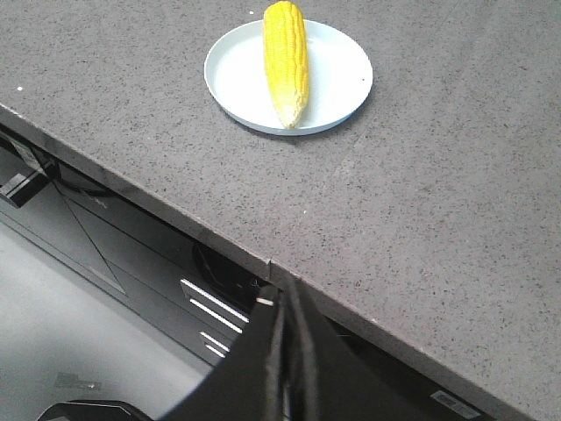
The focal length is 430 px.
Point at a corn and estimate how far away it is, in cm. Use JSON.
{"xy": [283, 21], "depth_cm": 47.4}
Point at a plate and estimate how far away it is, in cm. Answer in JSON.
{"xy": [339, 66], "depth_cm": 50.9}
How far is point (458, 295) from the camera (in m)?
0.357
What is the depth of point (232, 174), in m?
0.418
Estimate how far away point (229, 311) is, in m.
0.556
